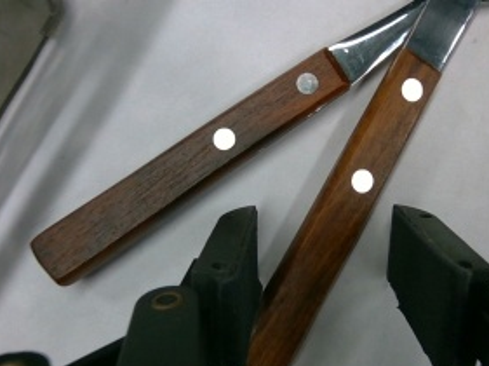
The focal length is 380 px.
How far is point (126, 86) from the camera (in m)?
0.110
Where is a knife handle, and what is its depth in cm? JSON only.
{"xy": [328, 234], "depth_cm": 10.1}
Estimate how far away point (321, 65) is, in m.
0.101
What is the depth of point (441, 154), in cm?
11.0
